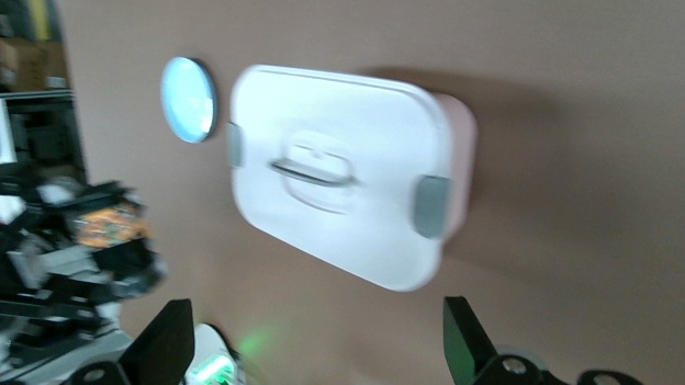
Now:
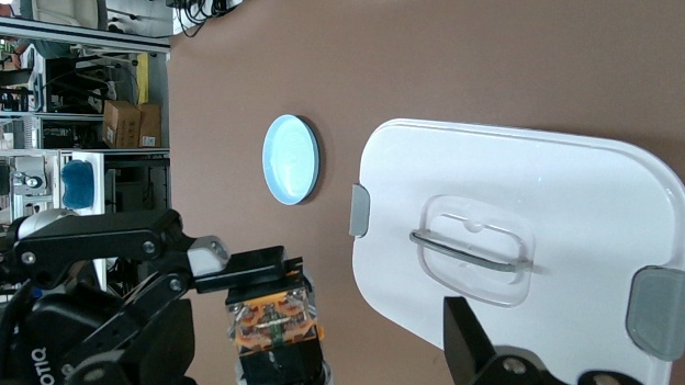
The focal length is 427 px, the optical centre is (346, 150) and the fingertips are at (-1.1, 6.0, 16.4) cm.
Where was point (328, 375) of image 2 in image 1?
[156, 260]
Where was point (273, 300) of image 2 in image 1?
[108, 215]
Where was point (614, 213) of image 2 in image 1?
[402, 138]
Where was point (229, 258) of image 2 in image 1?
[82, 190]
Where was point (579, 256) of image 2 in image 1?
[383, 172]
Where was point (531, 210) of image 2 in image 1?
[354, 139]
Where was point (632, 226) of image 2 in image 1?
[413, 147]
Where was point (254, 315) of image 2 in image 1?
[97, 225]
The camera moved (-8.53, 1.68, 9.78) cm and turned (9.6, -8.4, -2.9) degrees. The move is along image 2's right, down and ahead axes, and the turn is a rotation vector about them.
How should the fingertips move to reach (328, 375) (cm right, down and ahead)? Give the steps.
Match in image 1: (156, 260)
Lens distortion: small
Without the rotation = (156, 260) rotated by (-9.6, 8.4, 2.9) degrees = (212, 324)
Parallax in x = 212 - 328 = -116 px
Pixels from centre = 212 - 346 = -134 px
Depth = (focal length * move right - pixels from centre * move ahead) / parallax = (427 * (-8.53) - (-134) * 9.78) / (-116) = (-3642.31 - (-1310.52)) / (-116) = -2331.79 / (-116) = 20.1 cm
Right of the camera = (x - centre x) * depth / focal length = (328 - 346) * 20.1 / 427 = -0.8 cm
Down from the camera = (y - centre y) * depth / focal length = (375 - 150) * 20.1 / 427 = 10.6 cm
Offset = (right, down, depth) - fingertips = (-0.8, 10.6, 20.1) - (-1.1, 6.0, 16.4) = (0.3, 4.6, 3.7) cm
Between the fingers? no
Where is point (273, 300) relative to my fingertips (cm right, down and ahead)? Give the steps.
Match in image 1: (108, 215)
Lens distortion: small
Without the rotation = (108, 215) rotated by (-9.6, 8.4, 2.9) degrees = (173, 273)
Parallax in x = 173 - 273 = -100 px
Pixels from centre = 173 - 346 = -173 px
Depth = (focal length * move right - pixels from centre * move ahead) / parallax = (427 * (-8.53) - (-173) * 9.78) / (-100) = (-3642.31 - (-1691.94)) / (-100) = -1950.37 / (-100) = 19.5 cm
Right of the camera = (x - centre x) * depth / focal length = (273 - 346) * 19.5 / 427 = -3.3 cm
Down from the camera = (y - centre y) * depth / focal length = (300 - 150) * 19.5 / 427 = 6.9 cm
Offset = (right, down, depth) - fingertips = (-3.3, 6.9, 19.5) - (-1.1, 6.0, 16.4) = (-2.2, 0.9, 3.1) cm
Between the fingers? no
